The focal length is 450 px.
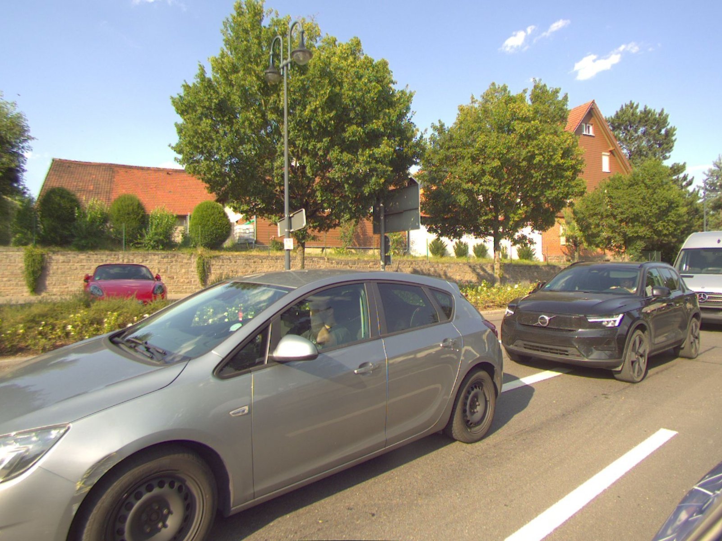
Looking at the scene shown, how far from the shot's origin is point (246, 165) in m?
12.9

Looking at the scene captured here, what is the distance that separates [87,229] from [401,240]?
17.5m

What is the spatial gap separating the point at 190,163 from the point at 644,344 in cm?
1139

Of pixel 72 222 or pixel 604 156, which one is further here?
pixel 604 156

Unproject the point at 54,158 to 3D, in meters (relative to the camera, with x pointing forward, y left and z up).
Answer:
(38.67, 27.09, 9.59)

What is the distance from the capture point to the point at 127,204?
2082 cm

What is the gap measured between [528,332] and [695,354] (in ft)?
11.8

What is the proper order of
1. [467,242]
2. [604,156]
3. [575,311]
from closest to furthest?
[575,311]
[467,242]
[604,156]

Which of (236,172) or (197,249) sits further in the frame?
(197,249)

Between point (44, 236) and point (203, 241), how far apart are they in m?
6.74

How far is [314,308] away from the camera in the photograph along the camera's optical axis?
319 centimetres

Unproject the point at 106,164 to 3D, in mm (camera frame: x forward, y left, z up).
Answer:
(39983, 23173, 9249)

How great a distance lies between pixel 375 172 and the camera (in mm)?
11958

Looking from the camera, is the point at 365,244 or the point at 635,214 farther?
the point at 365,244

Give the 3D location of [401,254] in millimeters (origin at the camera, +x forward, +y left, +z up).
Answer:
(27885, -2492, 961)

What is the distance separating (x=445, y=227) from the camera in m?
19.3

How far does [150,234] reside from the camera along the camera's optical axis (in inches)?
831

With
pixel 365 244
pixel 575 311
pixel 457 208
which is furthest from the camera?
pixel 365 244

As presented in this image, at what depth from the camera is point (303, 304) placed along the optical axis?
2.97m

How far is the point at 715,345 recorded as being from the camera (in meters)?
9.11

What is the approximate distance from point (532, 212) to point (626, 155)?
24.4 metres

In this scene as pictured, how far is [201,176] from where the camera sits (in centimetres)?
1283

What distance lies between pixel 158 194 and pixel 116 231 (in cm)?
1900
